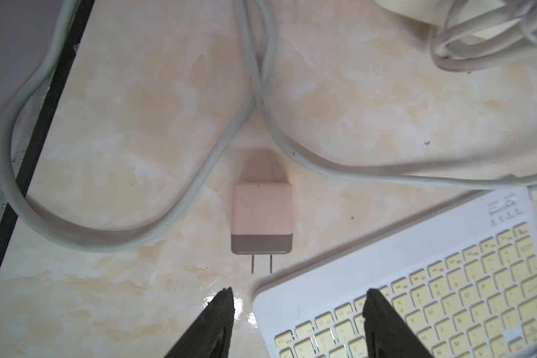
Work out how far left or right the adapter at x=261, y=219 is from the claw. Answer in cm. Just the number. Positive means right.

-2.1

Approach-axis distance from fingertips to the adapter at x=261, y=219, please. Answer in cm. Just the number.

5.6

